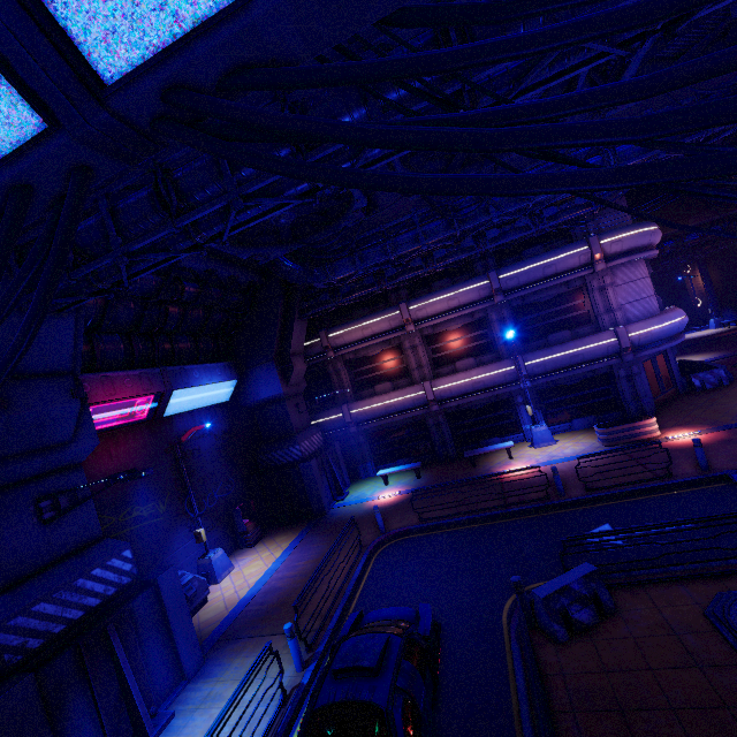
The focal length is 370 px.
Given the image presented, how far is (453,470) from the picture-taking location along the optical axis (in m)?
19.2

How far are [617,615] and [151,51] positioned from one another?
10.8 meters

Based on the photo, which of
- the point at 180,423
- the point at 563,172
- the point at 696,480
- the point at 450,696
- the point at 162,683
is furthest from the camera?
the point at 180,423

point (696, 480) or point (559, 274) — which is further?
point (559, 274)

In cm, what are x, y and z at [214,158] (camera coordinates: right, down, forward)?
(-252, -345, 605)

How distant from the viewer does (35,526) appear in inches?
318

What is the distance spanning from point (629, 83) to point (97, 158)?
3475 millimetres

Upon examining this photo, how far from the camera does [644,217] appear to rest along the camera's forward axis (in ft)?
8.61

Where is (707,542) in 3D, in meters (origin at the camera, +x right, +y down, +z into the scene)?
(8.30, 4.27, 9.02)

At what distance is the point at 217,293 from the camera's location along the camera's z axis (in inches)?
653

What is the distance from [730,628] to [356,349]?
1825 centimetres

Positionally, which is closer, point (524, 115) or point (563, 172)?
point (563, 172)

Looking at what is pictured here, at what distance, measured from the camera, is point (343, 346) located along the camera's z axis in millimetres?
22141

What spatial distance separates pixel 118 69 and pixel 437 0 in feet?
15.3

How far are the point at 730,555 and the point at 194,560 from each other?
56.3 ft

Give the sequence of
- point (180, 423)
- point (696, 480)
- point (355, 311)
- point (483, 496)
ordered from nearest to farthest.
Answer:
1. point (696, 480)
2. point (483, 496)
3. point (180, 423)
4. point (355, 311)

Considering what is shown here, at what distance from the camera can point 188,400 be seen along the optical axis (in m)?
16.6

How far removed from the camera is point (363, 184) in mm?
2215

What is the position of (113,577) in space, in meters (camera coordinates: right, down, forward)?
(-6.25, 5.12, 9.02)

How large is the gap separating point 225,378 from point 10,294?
51.6 ft

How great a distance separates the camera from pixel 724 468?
11.7 metres

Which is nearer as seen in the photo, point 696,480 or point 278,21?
point 278,21

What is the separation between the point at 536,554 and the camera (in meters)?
10.6
